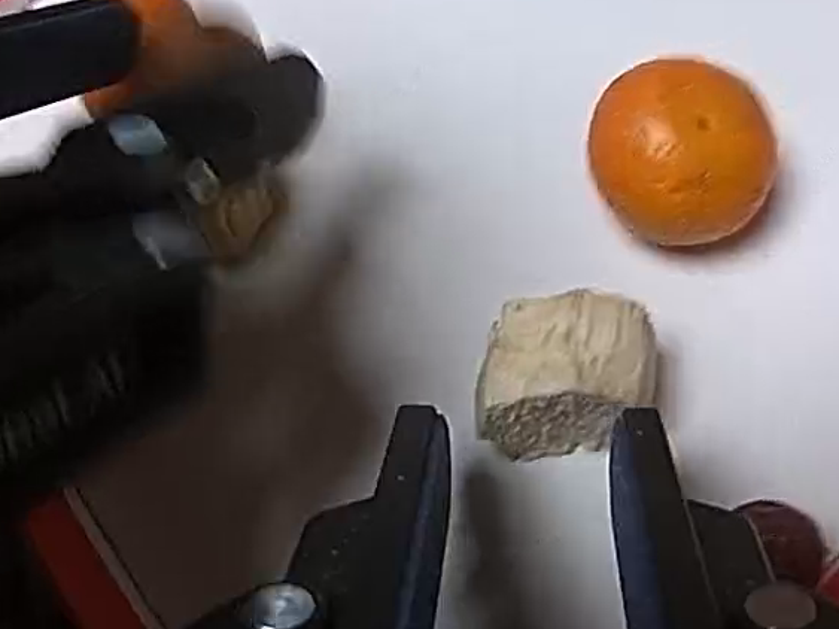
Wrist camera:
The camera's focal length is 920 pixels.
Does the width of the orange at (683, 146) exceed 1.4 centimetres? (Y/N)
Y
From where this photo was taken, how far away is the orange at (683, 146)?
Close to 14.6 centimetres.
